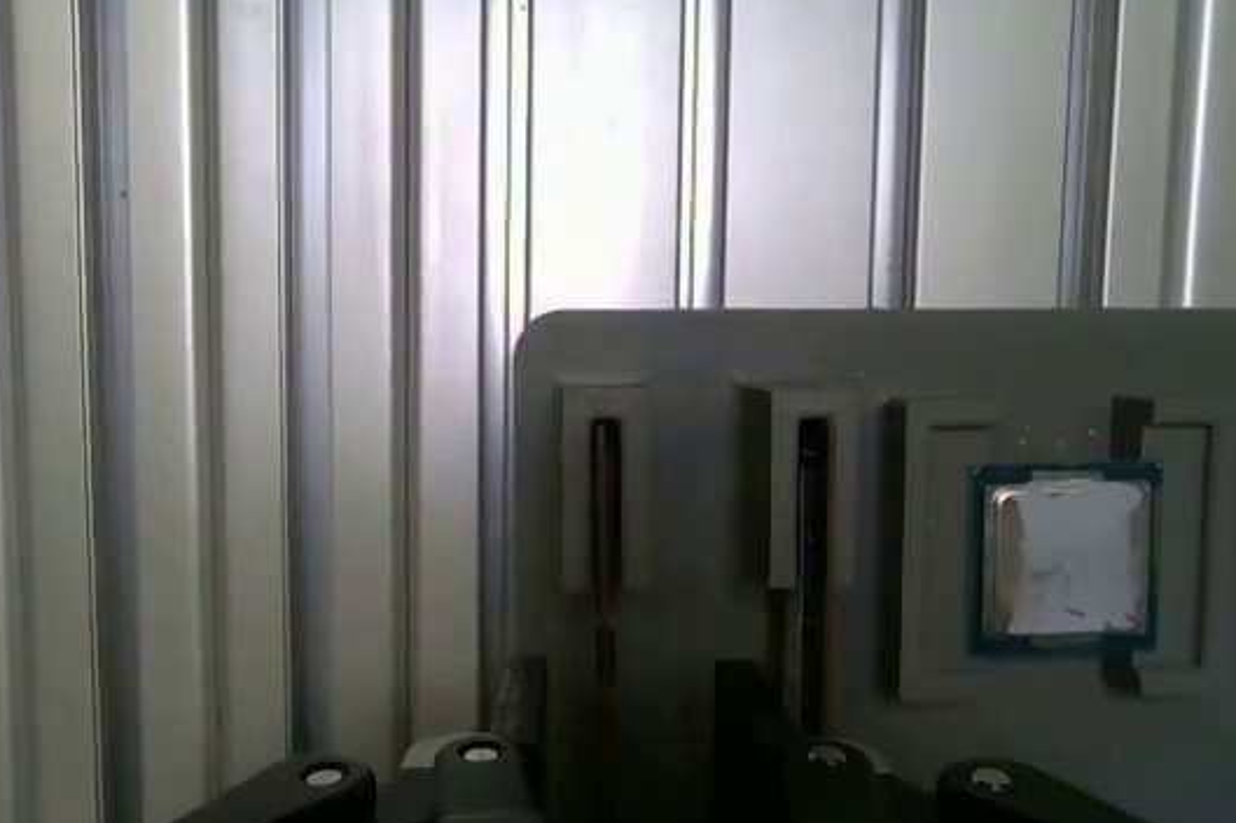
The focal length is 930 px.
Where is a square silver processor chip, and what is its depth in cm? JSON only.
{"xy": [1066, 555], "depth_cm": 17.1}
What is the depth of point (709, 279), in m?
0.18
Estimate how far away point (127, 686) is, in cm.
19.0
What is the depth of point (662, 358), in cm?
17.7
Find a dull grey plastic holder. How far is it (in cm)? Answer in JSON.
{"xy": [1190, 735], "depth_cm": 18.7}
